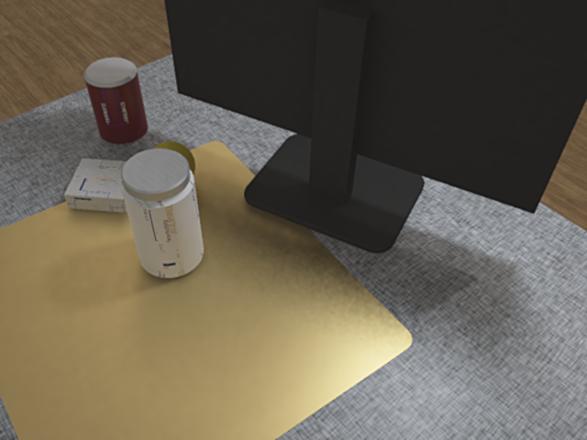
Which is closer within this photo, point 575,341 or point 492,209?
point 575,341

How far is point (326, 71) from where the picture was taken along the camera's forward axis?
2.193 ft

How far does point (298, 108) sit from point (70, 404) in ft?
1.436

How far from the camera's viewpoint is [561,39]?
553 mm

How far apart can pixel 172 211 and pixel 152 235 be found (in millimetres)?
43

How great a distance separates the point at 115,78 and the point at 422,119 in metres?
0.430

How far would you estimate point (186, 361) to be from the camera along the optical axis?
2.112 feet

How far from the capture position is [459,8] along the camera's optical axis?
1.897 ft

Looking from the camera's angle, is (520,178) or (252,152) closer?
(520,178)

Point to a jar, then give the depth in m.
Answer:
(162, 212), 0.633 m

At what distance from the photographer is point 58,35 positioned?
8.328 ft

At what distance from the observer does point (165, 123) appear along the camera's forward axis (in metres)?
0.933

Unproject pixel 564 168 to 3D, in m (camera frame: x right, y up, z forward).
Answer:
(0.924, 0.177, 2.008)

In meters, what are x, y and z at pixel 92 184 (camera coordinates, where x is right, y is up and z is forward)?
(-0.271, 0.048, 0.794)

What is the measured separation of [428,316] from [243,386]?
231mm

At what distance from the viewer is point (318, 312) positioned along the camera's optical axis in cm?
69.2

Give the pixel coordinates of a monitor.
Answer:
(389, 99)

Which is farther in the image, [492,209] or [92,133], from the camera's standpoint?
[92,133]

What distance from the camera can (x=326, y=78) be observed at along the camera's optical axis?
675 mm
